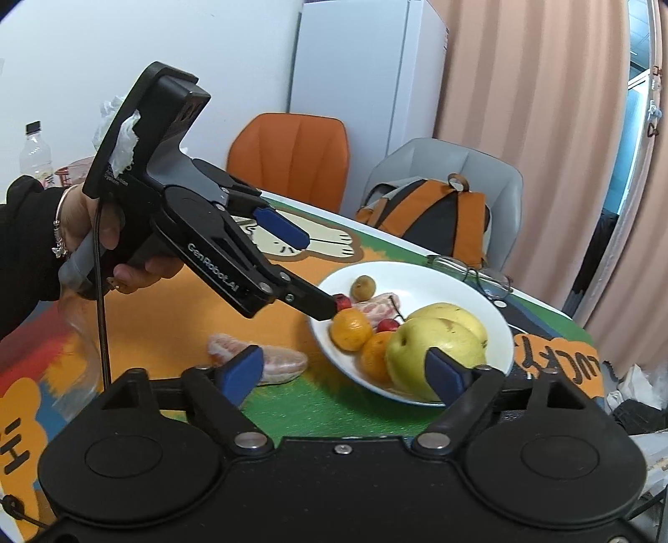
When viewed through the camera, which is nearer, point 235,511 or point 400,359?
point 235,511

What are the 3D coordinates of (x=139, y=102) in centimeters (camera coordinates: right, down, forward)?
(-9.9, -8.7, 10.9)

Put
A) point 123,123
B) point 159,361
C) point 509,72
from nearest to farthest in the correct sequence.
point 123,123, point 159,361, point 509,72

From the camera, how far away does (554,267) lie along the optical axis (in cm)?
120.8

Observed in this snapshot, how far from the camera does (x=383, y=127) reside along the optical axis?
100.5 centimetres

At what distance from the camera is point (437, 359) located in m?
0.12

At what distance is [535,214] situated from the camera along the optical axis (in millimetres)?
1192

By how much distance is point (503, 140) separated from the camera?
3.822ft

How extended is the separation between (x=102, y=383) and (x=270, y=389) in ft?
0.51

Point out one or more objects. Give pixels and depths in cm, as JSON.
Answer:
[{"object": "bench", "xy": [175, 309], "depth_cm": 29.6}]

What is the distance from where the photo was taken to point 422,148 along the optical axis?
828mm

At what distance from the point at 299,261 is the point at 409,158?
1.927 ft

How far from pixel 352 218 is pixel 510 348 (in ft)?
3.06

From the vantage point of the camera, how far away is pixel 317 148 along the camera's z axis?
3.395 ft

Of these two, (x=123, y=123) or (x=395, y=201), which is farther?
(x=395, y=201)

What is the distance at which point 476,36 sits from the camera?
3.341ft

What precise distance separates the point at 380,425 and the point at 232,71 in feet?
3.72

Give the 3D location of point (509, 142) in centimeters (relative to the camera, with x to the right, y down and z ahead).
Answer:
(76.2, -62.6, 115.3)
